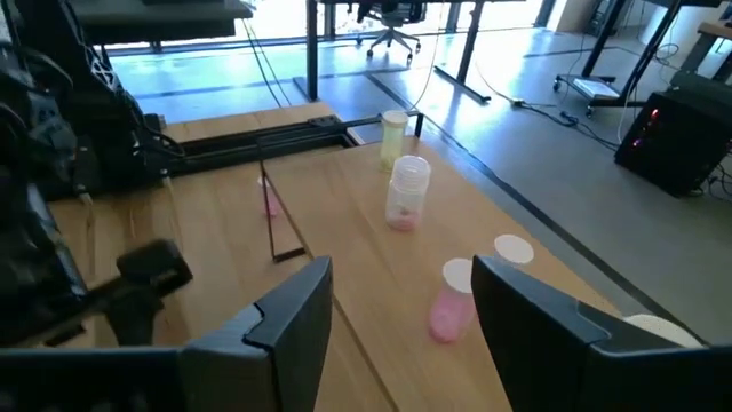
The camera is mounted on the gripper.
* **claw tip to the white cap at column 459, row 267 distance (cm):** 13.1
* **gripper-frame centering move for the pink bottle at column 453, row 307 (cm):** right: 3.9, then down: 8.4
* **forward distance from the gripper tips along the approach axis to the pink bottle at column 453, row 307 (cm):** 9.9
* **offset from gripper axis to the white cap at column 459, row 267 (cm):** right: 4.3, then down: 6.1
